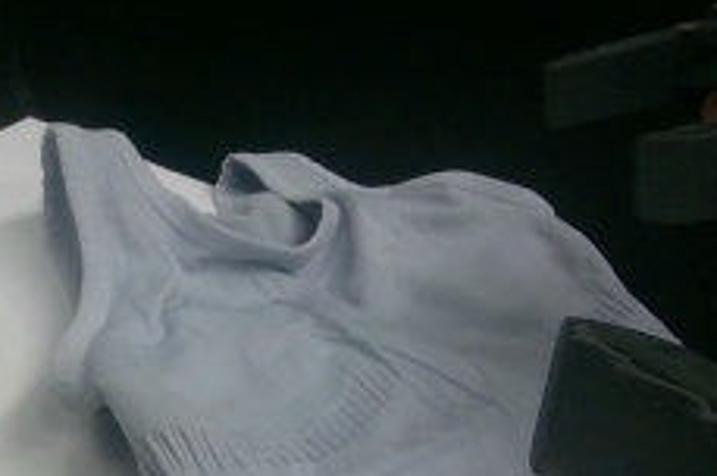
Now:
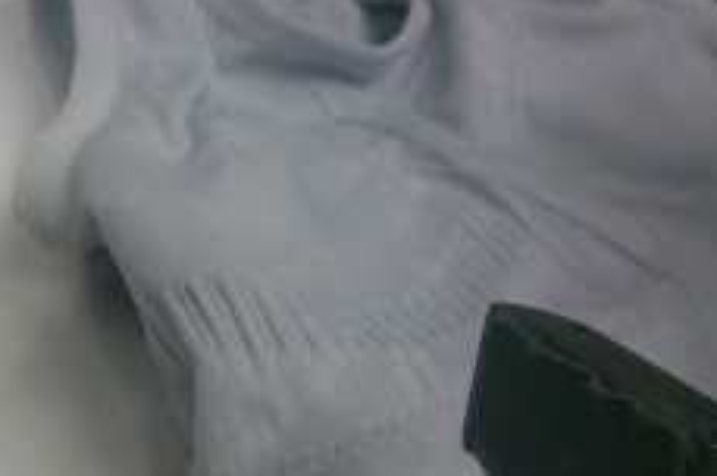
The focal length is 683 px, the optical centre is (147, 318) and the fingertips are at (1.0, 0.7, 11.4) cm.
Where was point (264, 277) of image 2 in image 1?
[210, 423]
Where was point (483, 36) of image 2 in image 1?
[374, 232]
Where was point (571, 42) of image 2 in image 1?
[440, 231]
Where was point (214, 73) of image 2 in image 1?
[181, 274]
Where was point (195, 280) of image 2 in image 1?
[165, 428]
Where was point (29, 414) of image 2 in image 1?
out of view
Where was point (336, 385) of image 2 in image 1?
out of view
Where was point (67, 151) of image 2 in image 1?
[82, 346]
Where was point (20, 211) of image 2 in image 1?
[52, 389]
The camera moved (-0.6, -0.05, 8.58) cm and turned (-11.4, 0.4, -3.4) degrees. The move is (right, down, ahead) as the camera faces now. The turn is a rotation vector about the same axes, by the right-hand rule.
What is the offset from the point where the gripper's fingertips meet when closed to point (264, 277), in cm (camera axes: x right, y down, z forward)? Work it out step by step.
In image 1: (210, 423)
Lens distortion: small
Corrected for the turn = (210, 423) rotated by (11.4, -0.4, 3.4) degrees = (202, 290)
Disparity in x = 202 - 264 = -62 px
Pixels from centre = 202 - 147 = 55 px
Depth = (focal length * move right - pixels from centre * move ahead) / disparity = (683 * (-0.6) - 55 * 8.58) / (-62) = (-409.8 - 471.9) / (-62) = -881.7 / (-62) = 14.2 cm
Right of the camera = (x - centre x) * depth / focal length = (264 - 147) * 14.2 / 683 = 2.4 cm
Down from the camera = (y - centre y) * depth / focal length = (277 - 318) * 14.2 / 683 = -0.9 cm
Offset = (right, down, depth) - fingertips = (2.4, -0.9, 14.2) - (1.0, 0.7, 11.4) = (1.4, -1.6, 2.8) cm
If I closed now, would that point be between the fingertips? no
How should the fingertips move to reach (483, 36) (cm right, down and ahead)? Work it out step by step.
In image 1: (374, 232)
Lens distortion: small
Corrected for the turn = (374, 232) rotated by (11.4, -0.4, 3.4) degrees = (388, 103)
Disparity in x = 388 - 483 = -95 px
Pixels from centre = 388 - 147 = 241 px
Depth = (focal length * move right - pixels from centre * move ahead) / disparity = (683 * (-0.6) - 241 * 8.58) / (-95) = (-409.8 - 2067.78) / (-95) = -2477.58 / (-95) = 26.1 cm
Right of the camera: about 13.0 cm
Down from the camera: about -10.9 cm
Offset = (right, down, depth) - fingertips = (13.0, -10.9, 26.1) - (1.0, 0.7, 11.4) = (12.0, -11.6, 14.7) cm
If I closed now, would that point be between the fingertips? no
